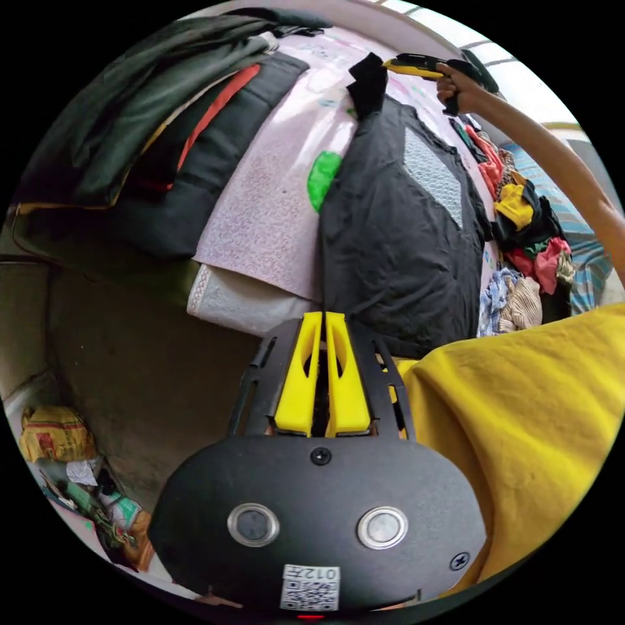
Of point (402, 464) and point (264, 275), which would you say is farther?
point (264, 275)

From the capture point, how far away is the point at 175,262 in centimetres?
21.4

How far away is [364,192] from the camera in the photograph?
0.970ft

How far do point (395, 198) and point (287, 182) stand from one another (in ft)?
0.794

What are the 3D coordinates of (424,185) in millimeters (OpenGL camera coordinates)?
(296, 358, -358)

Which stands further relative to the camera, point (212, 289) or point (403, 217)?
point (403, 217)

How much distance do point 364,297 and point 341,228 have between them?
128mm

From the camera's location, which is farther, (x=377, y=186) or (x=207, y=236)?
(x=377, y=186)

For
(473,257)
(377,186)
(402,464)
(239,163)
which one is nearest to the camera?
(402,464)

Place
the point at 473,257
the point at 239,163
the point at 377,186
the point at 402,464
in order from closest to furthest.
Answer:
the point at 402,464 → the point at 239,163 → the point at 377,186 → the point at 473,257

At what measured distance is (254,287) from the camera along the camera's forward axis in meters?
0.253

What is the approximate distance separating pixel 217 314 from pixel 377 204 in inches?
13.85

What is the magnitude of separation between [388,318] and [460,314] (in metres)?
0.326

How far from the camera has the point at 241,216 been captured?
22.8 centimetres

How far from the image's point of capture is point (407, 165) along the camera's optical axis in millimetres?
330

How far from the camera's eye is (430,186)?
1.204 feet

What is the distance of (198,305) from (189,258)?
0.228 ft

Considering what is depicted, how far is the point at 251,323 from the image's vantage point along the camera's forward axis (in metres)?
0.264

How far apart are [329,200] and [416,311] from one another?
0.288 metres

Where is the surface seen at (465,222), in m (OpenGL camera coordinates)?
(0.521, 0.329, -0.449)

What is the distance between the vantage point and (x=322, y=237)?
0.272 metres

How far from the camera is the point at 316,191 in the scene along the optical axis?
26.0 centimetres

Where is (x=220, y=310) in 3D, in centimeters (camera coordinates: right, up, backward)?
(-13.8, 1.1, -24.7)
